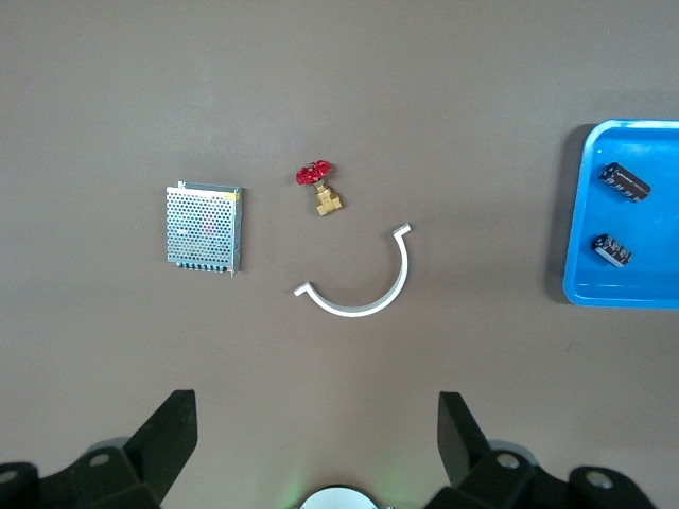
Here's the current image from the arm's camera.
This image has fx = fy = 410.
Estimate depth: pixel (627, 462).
Roughly 696 mm from the viewpoint.
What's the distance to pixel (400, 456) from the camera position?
About 708 mm.
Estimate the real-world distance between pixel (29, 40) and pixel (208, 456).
Approximately 704 mm.
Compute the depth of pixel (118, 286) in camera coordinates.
It's about 657 mm away.
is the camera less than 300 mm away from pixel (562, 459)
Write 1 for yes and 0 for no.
0
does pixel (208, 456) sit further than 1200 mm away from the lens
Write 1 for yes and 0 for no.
0
